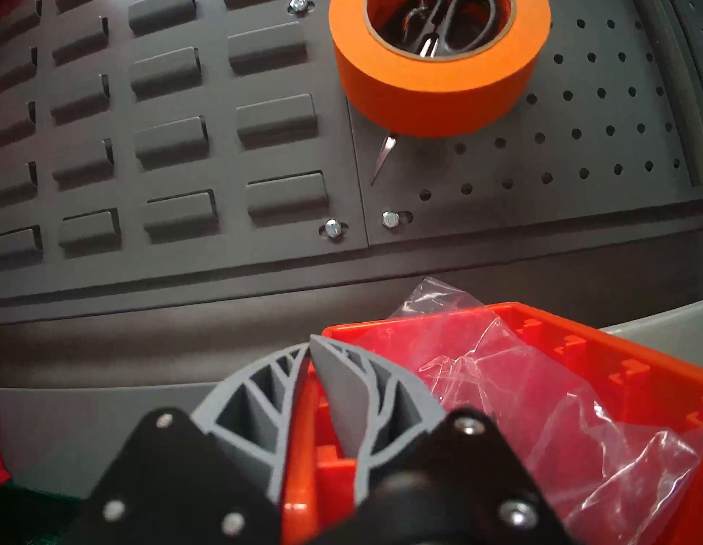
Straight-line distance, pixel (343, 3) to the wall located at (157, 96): 0.140 m.
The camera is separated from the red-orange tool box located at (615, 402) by 0.113 m.
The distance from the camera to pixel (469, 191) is 0.220 m.
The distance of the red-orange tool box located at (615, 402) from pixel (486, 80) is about 0.135 m.
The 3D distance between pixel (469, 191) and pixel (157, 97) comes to 0.216 m.
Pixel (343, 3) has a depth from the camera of 0.168 m.
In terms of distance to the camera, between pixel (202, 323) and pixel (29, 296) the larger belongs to pixel (202, 323).
